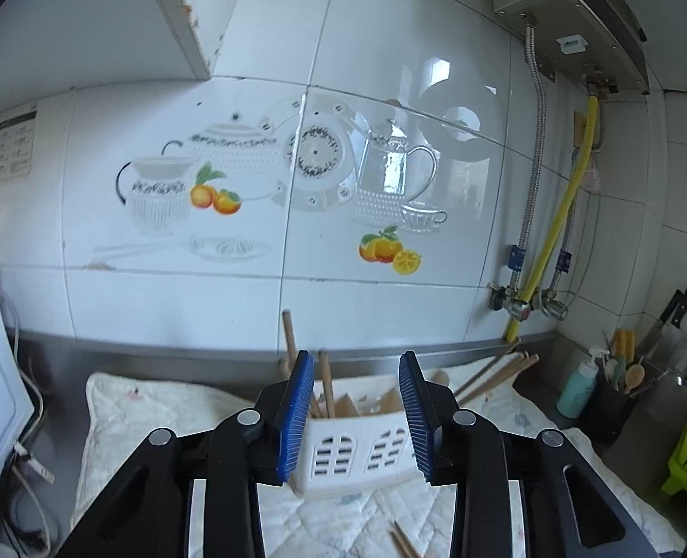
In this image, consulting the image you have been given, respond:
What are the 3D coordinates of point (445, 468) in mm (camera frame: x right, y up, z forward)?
(26, -48, 63)

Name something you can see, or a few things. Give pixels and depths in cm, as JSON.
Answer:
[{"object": "holder", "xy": [353, 447], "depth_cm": 27.9}, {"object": "teal bottle", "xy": [577, 388], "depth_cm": 45.6}]

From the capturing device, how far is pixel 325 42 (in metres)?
0.305

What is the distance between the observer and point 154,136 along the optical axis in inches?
11.24

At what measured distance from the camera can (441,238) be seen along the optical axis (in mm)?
441

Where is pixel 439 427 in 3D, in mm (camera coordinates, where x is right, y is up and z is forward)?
(26, -41, 74)

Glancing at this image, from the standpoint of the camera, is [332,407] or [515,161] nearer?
[332,407]

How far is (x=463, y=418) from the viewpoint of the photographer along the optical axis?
7.4cm

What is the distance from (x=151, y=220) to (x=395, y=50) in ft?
1.295

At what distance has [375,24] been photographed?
30.9 centimetres

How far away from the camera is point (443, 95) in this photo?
14.56 inches

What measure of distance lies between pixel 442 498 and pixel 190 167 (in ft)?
1.711

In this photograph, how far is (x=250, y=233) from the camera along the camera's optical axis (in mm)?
360

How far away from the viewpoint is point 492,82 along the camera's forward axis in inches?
15.04

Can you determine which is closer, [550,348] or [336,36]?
[336,36]

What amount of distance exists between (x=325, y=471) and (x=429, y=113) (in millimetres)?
480

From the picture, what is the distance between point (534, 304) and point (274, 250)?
0.514m

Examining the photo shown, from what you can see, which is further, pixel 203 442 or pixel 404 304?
pixel 404 304
